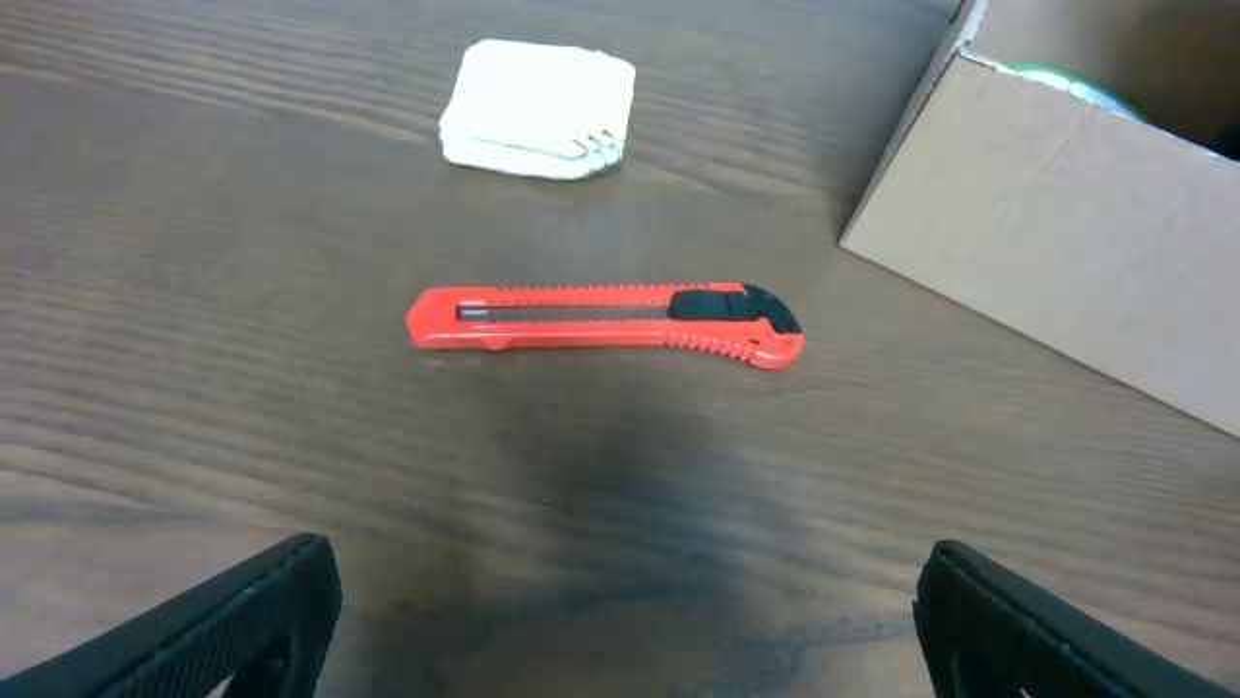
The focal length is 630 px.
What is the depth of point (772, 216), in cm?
29.3
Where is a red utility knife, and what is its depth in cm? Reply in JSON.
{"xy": [605, 324], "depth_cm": 23.3}
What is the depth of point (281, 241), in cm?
24.5
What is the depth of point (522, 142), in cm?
27.0
